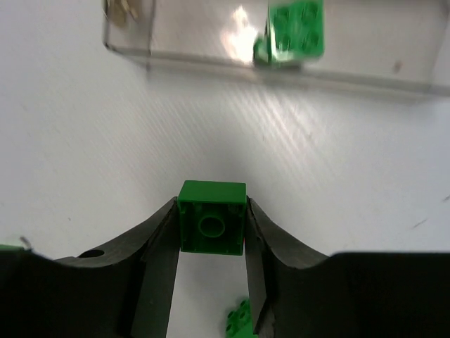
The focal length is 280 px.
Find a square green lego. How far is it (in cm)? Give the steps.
Pixel: (211, 207)
Endpoints: (208, 253), (213, 181)
Size in the image = √((213 − 208)² + (253 − 181)²) = 72 px
Real size ≈ 3.6 cm
Distance from the camera = focal length × real size / size in the image = 280 × 3.6 / 72 = 14.0 cm
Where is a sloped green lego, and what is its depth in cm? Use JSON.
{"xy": [240, 327], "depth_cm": 22.4}
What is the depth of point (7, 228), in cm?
26.2
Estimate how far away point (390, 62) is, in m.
0.210
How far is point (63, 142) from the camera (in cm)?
24.3
